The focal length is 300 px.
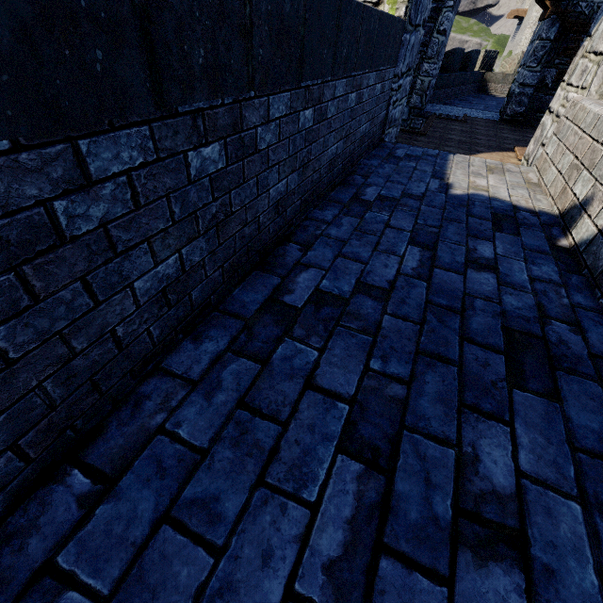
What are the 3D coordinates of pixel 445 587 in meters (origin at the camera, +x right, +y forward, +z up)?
(0.52, 1.08, -1.03)

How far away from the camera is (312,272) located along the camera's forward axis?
2453 millimetres

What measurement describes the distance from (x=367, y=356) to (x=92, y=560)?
1.51m

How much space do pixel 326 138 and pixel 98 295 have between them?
8.84 ft

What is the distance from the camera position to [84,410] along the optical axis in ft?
4.48

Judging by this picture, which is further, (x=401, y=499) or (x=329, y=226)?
(x=329, y=226)

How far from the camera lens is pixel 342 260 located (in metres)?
2.62

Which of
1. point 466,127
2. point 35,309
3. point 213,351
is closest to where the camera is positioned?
point 35,309

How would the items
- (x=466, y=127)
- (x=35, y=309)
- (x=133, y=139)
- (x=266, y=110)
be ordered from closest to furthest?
(x=35, y=309) < (x=133, y=139) < (x=266, y=110) < (x=466, y=127)

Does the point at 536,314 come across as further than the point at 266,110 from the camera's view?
Yes

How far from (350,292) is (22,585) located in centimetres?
210

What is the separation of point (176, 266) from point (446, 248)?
243 cm

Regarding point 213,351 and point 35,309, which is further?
point 213,351

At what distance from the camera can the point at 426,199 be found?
149 inches

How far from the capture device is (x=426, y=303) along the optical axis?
2277mm

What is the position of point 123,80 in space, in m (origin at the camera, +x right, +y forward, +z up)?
(-0.63, 1.06, 0.78)

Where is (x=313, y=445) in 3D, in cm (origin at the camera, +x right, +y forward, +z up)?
(6, 142, -68)

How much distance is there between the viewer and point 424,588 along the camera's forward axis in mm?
1078

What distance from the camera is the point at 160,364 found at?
5.57ft

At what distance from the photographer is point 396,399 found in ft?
5.39

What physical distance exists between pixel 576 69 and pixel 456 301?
6178mm

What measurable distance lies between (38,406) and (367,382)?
1498 millimetres

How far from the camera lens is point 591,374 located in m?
1.86
